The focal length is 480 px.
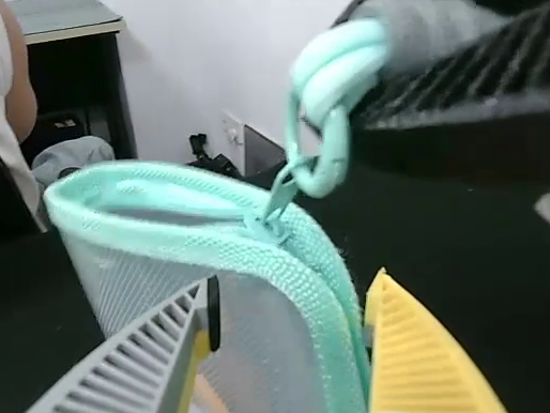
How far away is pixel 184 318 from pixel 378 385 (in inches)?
1.84

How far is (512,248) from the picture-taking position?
442 millimetres

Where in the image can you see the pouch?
(264,362)

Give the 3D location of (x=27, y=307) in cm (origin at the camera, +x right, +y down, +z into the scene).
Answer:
(-23.3, 9.5, 44.5)

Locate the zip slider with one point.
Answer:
(270, 224)

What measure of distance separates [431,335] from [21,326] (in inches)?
16.58

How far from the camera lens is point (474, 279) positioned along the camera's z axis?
418 millimetres

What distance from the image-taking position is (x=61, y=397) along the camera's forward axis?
84mm

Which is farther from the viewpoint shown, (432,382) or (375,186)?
(375,186)

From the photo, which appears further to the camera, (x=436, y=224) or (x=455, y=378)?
(x=436, y=224)

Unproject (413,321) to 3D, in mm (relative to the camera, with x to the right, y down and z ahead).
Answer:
(32, 26, 112)

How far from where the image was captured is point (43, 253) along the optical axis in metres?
0.499

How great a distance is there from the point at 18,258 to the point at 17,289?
4.2cm

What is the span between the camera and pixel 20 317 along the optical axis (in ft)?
1.432

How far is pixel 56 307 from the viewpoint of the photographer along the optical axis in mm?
442

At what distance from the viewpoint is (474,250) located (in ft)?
1.464

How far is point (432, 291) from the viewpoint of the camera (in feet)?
1.351

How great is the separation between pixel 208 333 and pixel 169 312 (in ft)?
0.037
